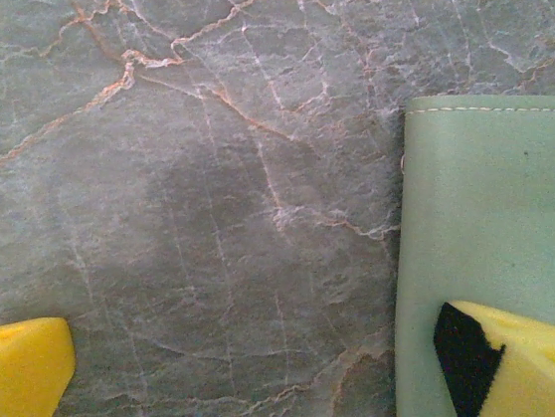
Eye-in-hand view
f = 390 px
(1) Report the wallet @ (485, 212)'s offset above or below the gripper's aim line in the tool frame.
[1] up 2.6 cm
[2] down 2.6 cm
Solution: [1]
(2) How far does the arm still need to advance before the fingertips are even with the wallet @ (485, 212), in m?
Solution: 0.009 m
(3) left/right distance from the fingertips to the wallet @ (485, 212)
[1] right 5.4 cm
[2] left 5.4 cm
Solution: [1]
